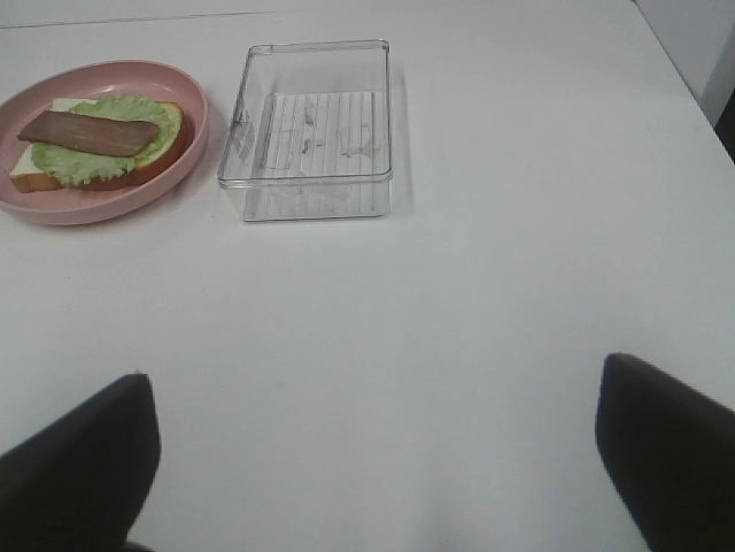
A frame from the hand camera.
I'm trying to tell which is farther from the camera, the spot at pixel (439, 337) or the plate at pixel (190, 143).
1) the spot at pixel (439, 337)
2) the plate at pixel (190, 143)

2

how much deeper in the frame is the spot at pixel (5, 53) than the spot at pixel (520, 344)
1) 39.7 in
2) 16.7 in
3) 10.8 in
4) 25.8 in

3

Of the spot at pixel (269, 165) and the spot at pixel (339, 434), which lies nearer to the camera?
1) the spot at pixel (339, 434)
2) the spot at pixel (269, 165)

1

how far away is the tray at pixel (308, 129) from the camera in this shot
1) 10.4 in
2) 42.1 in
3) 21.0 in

3

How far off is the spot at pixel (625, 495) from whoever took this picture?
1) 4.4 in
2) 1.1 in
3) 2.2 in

1

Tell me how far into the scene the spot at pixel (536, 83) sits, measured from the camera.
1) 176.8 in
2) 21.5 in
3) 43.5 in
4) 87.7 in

2

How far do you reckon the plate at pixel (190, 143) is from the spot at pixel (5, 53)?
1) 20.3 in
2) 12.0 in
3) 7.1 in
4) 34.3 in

2

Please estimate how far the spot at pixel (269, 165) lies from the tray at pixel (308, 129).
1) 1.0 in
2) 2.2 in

2

